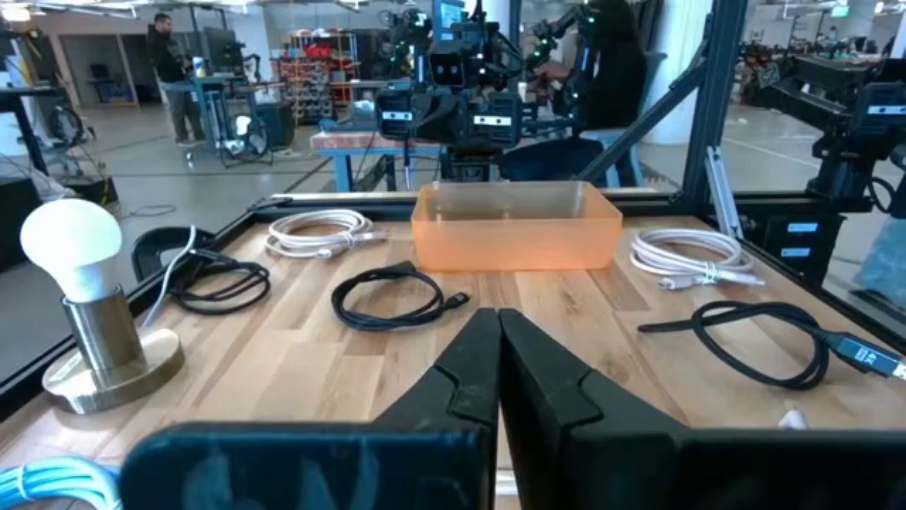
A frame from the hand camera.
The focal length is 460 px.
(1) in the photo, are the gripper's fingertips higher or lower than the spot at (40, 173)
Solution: In the photo, the gripper's fingertips appear lower than the spot at (40, 173).
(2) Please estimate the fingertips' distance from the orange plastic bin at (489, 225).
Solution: About 41.6 cm straight-line.
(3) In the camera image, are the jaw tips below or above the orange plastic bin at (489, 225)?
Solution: In the camera image, the jaw tips are below the orange plastic bin at (489, 225).
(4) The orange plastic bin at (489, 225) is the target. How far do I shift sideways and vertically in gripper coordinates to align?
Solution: The gripper should go 2.5 cm right and 8.7 cm down.
